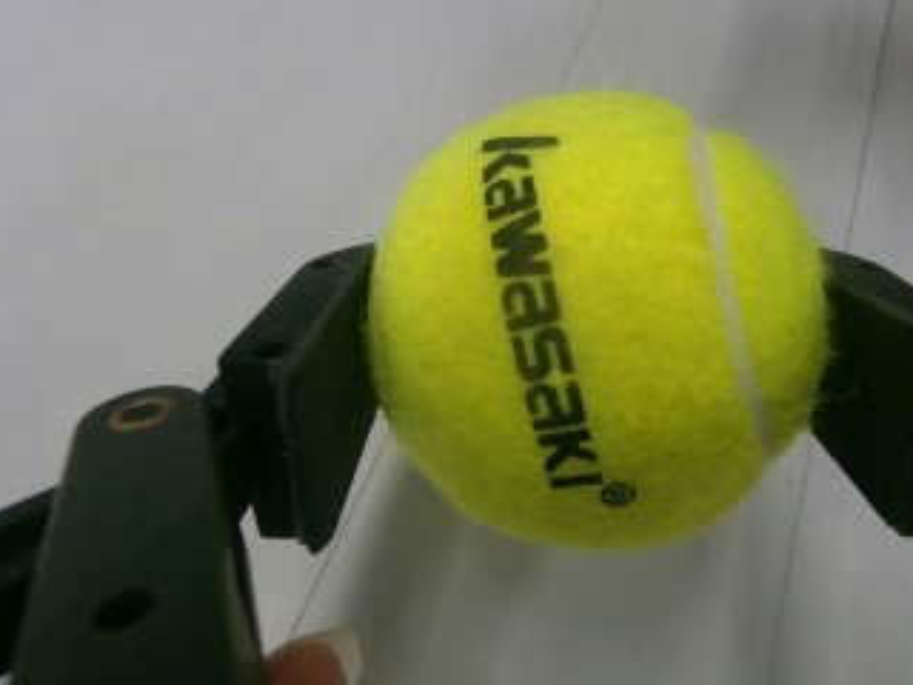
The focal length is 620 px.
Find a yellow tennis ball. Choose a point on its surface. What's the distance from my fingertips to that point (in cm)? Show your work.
Where the fingertips would meet: at (572, 315), depth: about 10.8 cm
Yellow tennis ball: at (597, 303), depth: about 6.9 cm
Ahead = object depth - fingertip depth = 6.9 - 10.8 = -3.9 cm
Right of the fingertips: about 0.1 cm
Down from the fingertips: about 0.0 cm
Total distance = sqrt(ahead^2 + right^2 + down^2) = sqrt((-3.9)^2 + 0.1^2 + 0.0^2) = 3.9 cm
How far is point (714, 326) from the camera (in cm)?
7.0
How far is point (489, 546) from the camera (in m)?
0.127
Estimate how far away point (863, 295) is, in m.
0.085
